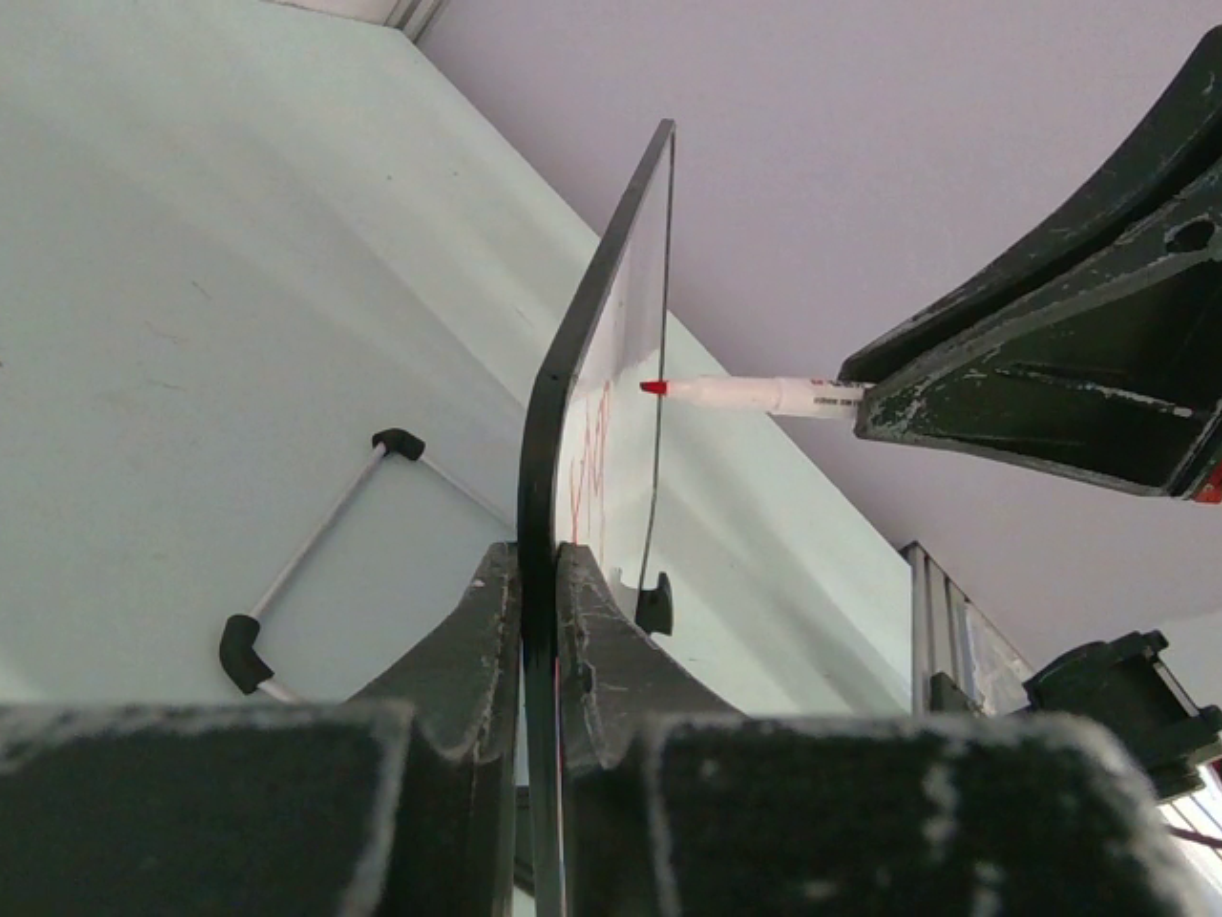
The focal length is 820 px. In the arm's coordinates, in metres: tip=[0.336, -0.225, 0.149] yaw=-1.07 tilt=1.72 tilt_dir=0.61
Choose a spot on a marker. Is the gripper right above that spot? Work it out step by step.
Marker: at (776, 396)
Going straight down, the gripper lands at: (216, 866)
Offset right in the picture ~ 0.055 m
Offset up in the picture ~ 0.071 m
Picture right, in the arm's axes = (cos(yaw), sin(yaw)) = (cos(-1.07), sin(-1.07)) = (0.480, -0.877)
Picture up, in the arm's axes = (-sin(yaw), cos(yaw)) = (0.877, 0.480)
Move = offset right * picture right + offset up * picture up = 0.055 * (0.480, -0.877) + 0.071 * (0.877, 0.480) = (0.089, -0.014) m
Goal = tip + move = (0.336, -0.225) + (0.089, -0.014) = (0.425, -0.239) m
Length of the move = sqrt(0.089**2 + (-0.014)**2) = 0.090 m
Lined up (within 0.02 m)? 0.090 >= 0.02, so no
